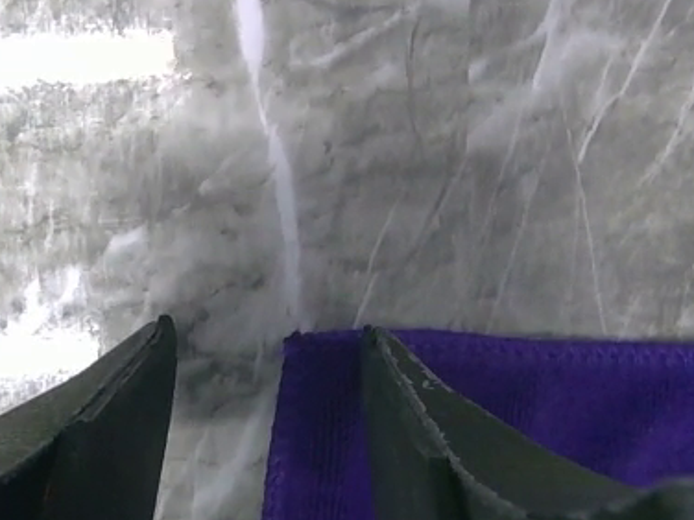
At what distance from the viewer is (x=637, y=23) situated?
0.480ft

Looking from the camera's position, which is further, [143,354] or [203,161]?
[203,161]

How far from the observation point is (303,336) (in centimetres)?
15.5

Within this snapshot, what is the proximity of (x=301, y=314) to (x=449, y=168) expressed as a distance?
0.04m

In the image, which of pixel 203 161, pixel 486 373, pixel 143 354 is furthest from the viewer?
pixel 486 373

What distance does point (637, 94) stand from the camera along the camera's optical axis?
151 mm

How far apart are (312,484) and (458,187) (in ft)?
0.24

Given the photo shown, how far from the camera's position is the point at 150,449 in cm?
12.5

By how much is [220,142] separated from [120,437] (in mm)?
62

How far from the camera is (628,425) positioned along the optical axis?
0.17 meters

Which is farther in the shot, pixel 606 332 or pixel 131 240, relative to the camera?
pixel 606 332

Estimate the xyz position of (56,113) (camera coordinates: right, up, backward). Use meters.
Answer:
(-0.056, 0.028, -0.135)

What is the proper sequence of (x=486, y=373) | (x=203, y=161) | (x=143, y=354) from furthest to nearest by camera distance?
1. (x=486, y=373)
2. (x=203, y=161)
3. (x=143, y=354)

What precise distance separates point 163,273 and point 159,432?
0.03 meters

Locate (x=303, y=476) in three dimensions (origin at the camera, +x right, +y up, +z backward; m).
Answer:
(-0.010, -0.049, -0.164)

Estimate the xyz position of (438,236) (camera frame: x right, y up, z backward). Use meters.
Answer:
(0.019, 0.005, -0.153)

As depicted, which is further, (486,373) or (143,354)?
(486,373)

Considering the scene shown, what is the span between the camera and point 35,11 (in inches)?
5.09

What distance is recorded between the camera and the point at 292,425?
0.16 m

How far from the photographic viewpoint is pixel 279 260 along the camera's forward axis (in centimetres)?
15.0

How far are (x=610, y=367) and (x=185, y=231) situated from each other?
3.88 inches

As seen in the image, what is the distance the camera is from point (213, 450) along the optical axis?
16.0cm
